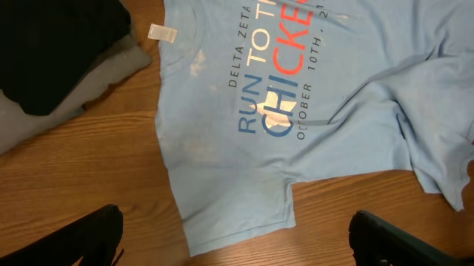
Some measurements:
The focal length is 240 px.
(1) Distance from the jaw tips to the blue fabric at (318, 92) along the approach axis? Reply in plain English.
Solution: 366mm along the approach axis.
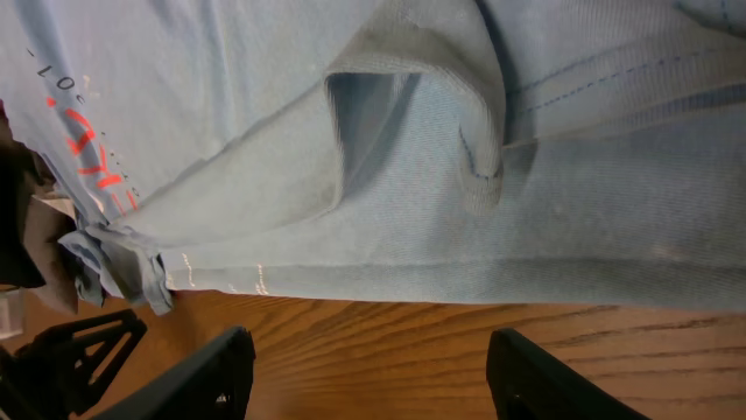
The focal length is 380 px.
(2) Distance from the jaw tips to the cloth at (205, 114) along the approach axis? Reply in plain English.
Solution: 157mm along the approach axis.
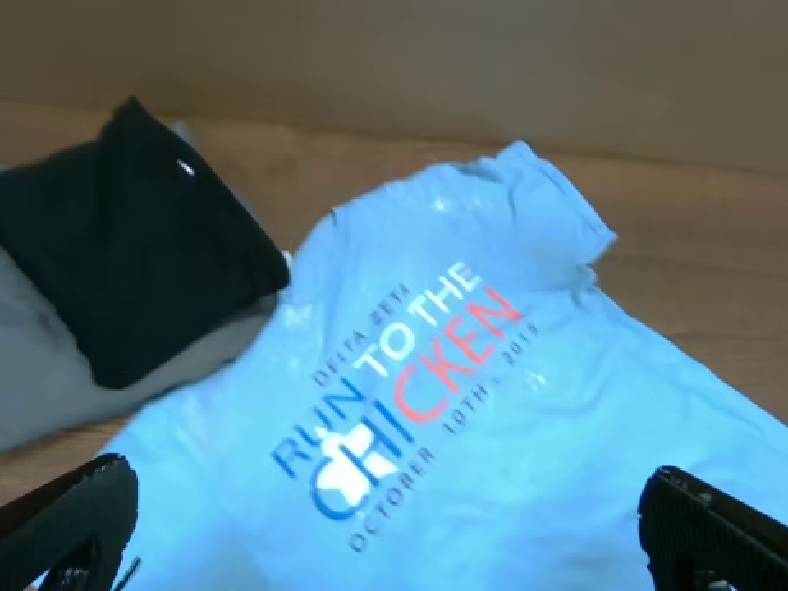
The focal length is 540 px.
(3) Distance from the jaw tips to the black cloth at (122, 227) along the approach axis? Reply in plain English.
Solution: 364mm along the approach axis.
